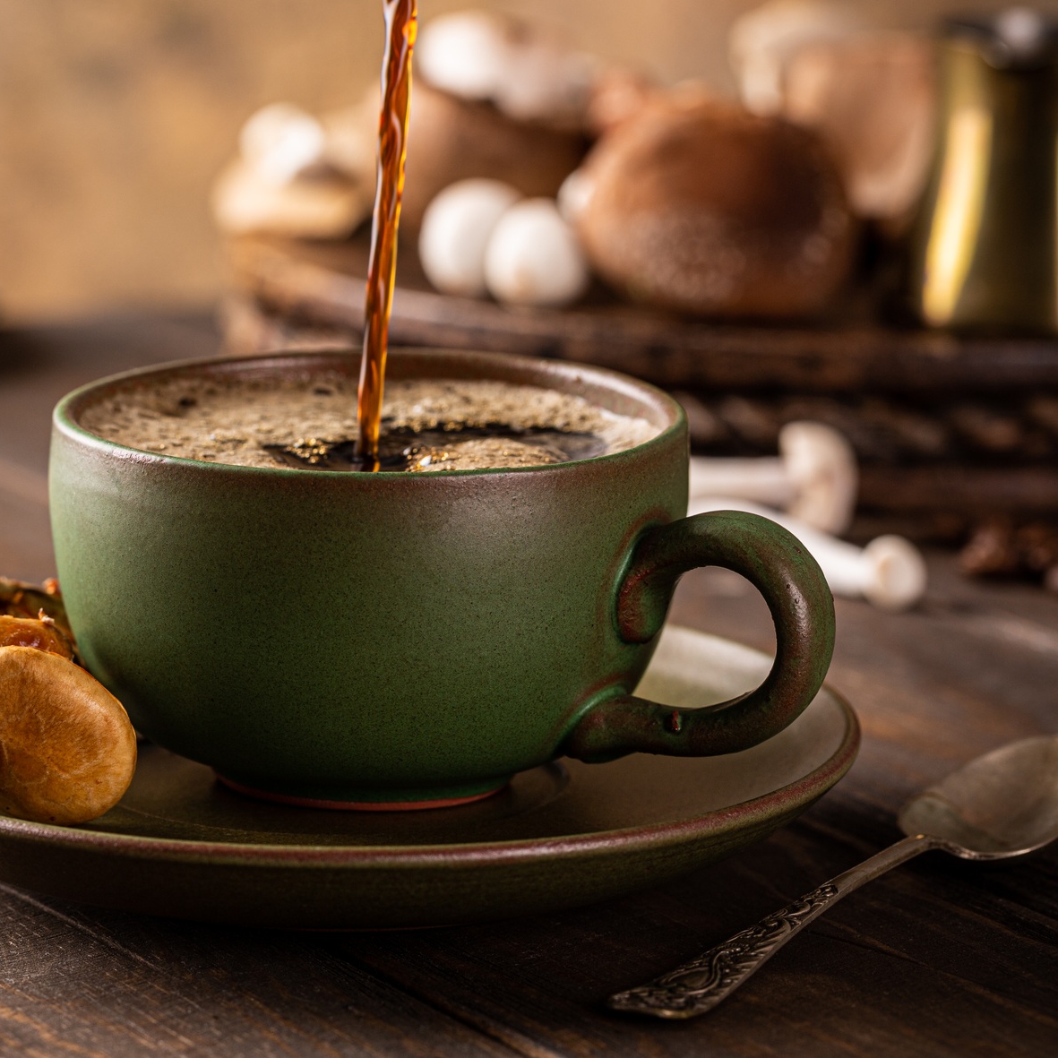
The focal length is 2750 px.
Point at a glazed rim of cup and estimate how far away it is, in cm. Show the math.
Pixel: (397, 370)
Endpoints: (58, 402), (676, 402)
Size in pixels = 676 - 58 = 618 px
Actual size ~ 9.9 cm
Depth = focal length * actual size / size in pixels = 2750 * 9.9 / 618 = 44.1 cm
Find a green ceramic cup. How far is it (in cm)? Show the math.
Pixel: (409, 597)
Endpoints: (60, 576), (829, 619)
Size in pixels = sqrt((829 - 60)**2 + (619 - 576)**2) = 770 px
Actual size ~ 10.9 cm
Depth = focal length * actual size / size in pixels = 2750 * 10.9 / 770 = 38.9 cm
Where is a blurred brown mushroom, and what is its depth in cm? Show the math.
Pixel: (718, 214)
Endpoints: (589, 178), (850, 246)
Size in pixels = sqrt((850 - 589)**2 + (246 - 178)**2) = 270 px
Actual size ~ 6.3 cm
Depth = focal length * actual size / size in pixels = 2750 * 6.3 / 270 = 64.2 cm
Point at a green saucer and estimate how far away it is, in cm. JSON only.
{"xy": [384, 850], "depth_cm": 36.2}
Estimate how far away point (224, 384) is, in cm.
44.2
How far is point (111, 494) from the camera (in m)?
0.393
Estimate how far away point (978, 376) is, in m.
0.606
